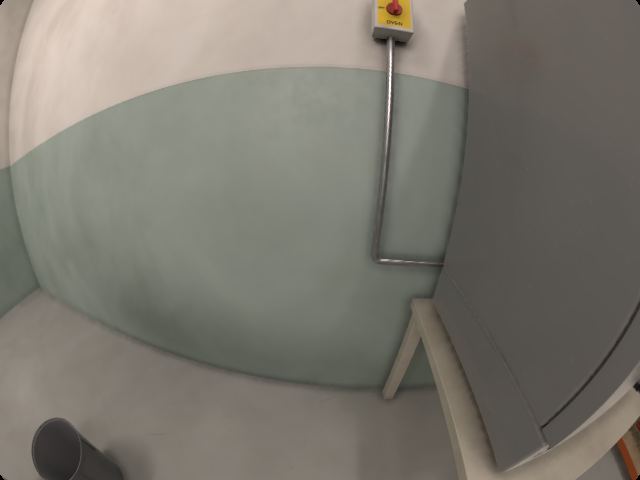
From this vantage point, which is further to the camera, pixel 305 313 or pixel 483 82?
pixel 305 313

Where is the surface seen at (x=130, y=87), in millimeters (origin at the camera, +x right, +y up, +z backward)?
(-612, 493, -486)

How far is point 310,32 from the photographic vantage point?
425 mm

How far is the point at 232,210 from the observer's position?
61.5 cm

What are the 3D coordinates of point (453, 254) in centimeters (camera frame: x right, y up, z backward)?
(32.6, -3.5, -52.2)

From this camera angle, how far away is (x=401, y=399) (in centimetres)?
79.9

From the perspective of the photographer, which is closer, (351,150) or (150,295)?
(351,150)

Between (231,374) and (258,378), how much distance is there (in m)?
0.12

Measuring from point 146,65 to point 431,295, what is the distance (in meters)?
1.15

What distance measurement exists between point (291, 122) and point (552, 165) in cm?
52.6

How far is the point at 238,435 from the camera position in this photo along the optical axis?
623mm

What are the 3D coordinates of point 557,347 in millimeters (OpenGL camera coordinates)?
(296, -134, -169)

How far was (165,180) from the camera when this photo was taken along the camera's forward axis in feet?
1.96

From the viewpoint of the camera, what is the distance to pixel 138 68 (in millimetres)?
461

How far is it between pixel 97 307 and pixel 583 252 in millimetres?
1786

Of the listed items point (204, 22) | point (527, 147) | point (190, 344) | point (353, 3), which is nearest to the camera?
point (527, 147)

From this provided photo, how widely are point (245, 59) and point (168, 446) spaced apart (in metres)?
1.25

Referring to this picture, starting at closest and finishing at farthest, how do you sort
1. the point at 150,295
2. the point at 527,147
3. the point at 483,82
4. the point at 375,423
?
1. the point at 527,147
2. the point at 483,82
3. the point at 375,423
4. the point at 150,295

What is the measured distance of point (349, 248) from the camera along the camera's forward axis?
0.63 meters

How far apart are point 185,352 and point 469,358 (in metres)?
1.10

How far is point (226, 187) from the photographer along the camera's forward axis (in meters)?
0.59

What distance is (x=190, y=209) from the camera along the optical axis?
625mm

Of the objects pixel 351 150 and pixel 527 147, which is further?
pixel 351 150
